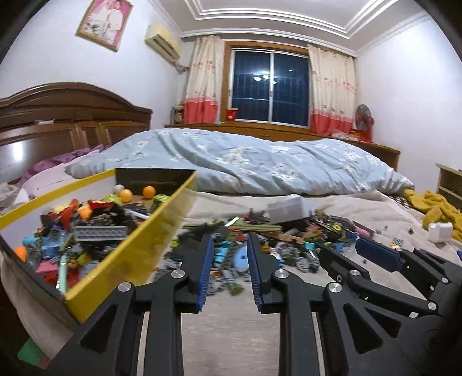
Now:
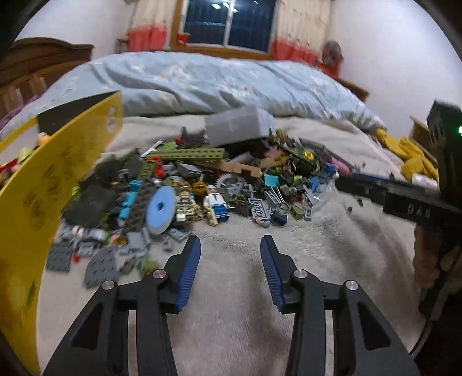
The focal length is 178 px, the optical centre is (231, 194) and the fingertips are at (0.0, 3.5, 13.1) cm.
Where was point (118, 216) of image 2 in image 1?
[214, 260]
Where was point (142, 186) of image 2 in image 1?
[231, 245]
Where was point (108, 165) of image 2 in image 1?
[202, 229]
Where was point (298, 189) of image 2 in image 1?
[327, 250]
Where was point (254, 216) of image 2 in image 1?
[298, 266]
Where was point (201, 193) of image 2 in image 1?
[266, 252]
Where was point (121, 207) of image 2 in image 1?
[215, 255]
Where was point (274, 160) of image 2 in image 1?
[312, 233]
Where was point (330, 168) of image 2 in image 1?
[353, 235]
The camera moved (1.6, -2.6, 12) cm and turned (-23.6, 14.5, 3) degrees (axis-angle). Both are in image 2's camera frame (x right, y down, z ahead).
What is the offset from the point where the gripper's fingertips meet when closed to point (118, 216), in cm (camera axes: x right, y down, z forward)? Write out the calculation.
Same point in image 1: (214, 260)
Lens distortion: too large to triangulate
Depth ≈ 14.2 cm
Right of the camera ≈ -10.6 cm
Down from the camera ≈ 2.0 cm
From the fingertips = (right, down, depth) - fingertips = (-10.6, 2.0, 14.2) - (0.0, 3.5, 13.1) = (-10.6, -1.5, 1.1) cm
If I closed now, would that point be between the fingertips? no
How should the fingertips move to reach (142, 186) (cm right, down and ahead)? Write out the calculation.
Same point in image 1: (231, 245)
Lens distortion: too large to triangulate
Depth ≈ 15.7 cm
Right of the camera ≈ -8.6 cm
Down from the camera ≈ -0.7 cm
From the fingertips = (right, down, depth) - fingertips = (-8.6, -0.7, 15.7) - (0.0, 3.5, 13.1) = (-8.6, -4.2, 2.6) cm
If I closed now, would that point be between the fingertips? no
